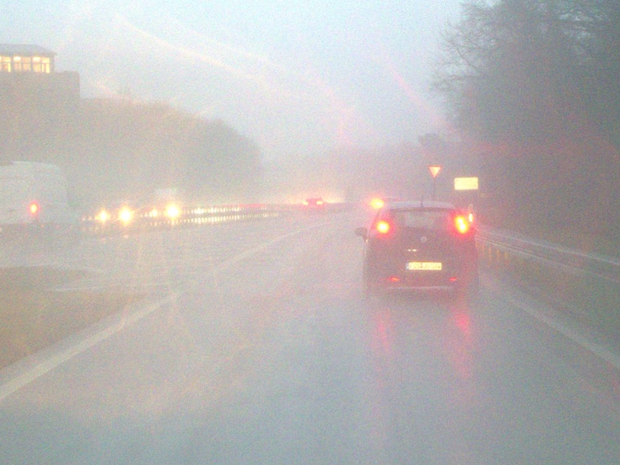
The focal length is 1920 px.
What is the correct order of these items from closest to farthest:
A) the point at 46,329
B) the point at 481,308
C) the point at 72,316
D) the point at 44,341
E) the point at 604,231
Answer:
the point at 604,231 → the point at 44,341 → the point at 46,329 → the point at 72,316 → the point at 481,308

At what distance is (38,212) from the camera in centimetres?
5798

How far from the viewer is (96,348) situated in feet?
62.8

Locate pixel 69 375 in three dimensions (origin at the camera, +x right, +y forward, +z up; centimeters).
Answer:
(-204, 1643, -121)

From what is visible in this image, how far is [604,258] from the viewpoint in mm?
15040

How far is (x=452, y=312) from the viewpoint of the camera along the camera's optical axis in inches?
1060

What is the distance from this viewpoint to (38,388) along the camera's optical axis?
15.4 meters

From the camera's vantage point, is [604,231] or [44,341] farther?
[44,341]

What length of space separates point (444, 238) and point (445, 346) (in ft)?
5.01

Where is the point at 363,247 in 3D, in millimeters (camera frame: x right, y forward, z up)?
(761, 27178, -219)

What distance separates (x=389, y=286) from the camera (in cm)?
2700

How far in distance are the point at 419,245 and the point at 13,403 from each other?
524 inches

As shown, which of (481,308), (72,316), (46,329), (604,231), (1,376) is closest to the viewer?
(604,231)

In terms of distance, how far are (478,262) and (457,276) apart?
0.38 metres

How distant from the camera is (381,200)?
88.9 feet

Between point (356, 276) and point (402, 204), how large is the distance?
1.21 meters

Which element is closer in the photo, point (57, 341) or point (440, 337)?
point (57, 341)

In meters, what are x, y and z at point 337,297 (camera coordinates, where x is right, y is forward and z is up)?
(0.39, 26.95, -0.91)

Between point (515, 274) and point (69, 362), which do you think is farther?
point (515, 274)

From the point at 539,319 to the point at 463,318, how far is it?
3.53 ft

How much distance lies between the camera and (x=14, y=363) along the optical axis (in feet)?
58.4

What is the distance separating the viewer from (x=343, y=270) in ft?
88.1

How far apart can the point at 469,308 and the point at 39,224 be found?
108 feet
